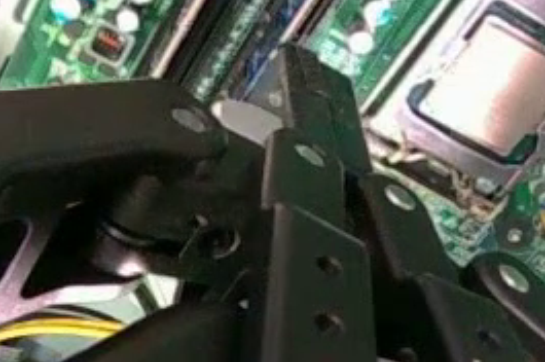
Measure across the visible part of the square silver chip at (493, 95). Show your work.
Physical size ≈ 3.2 cm
Opposite edges: (467, 138), (531, 37)
Size in the image = √((531 - 467)² + (138 - 37)²) = 120 px
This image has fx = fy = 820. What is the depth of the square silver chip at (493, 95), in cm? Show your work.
Distance = focal length · physical size / size in the image = 820 · 3.2 / 120 = 21.9 cm
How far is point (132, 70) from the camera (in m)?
0.221
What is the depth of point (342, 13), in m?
0.216
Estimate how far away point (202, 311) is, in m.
0.089
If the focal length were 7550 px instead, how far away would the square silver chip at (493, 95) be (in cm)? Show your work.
Distance = focal length · physical size / size in the image = 7550 · 3.2 / 120 = 201.3 cm
